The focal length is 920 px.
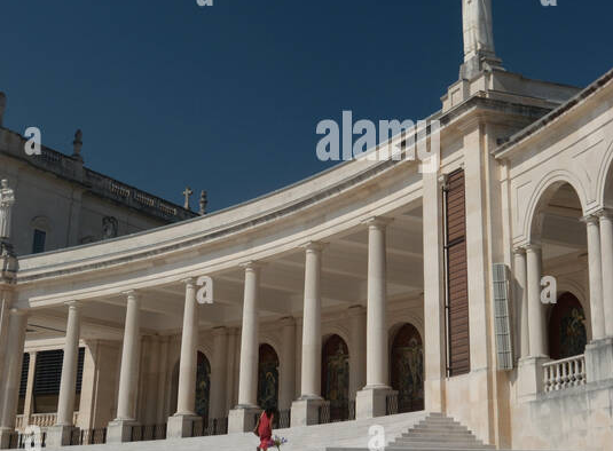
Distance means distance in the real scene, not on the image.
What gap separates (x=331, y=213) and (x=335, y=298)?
999 centimetres

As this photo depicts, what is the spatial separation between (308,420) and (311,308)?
3.69 meters

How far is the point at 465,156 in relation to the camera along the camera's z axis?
2631 centimetres

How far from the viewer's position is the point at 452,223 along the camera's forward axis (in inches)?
1057

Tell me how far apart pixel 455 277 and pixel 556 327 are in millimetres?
8847

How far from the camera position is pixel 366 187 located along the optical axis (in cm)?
2996

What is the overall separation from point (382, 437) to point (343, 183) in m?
11.5

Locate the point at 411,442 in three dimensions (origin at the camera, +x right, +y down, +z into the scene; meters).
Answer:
(2.63, 5.35, 22.81)

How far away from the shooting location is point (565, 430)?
71.1 ft

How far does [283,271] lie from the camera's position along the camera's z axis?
37.7 metres

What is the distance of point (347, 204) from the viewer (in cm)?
3129

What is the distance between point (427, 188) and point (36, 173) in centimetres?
3446

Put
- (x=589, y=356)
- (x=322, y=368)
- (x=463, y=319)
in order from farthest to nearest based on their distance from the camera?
(x=322, y=368) → (x=463, y=319) → (x=589, y=356)

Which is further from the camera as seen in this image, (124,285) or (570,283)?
(124,285)

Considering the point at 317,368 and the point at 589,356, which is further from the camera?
the point at 317,368

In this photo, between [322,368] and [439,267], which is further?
[322,368]

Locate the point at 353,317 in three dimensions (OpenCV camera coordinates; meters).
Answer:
(2.20, 4.18, 42.15)

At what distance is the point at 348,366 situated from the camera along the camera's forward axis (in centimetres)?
4302

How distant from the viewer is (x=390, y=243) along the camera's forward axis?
1326 inches

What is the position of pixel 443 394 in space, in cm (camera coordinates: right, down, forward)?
(391, 476, 2597)

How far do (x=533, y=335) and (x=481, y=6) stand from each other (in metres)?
10.0

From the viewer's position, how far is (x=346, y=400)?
43.7m

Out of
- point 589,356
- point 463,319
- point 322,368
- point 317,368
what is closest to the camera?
point 589,356
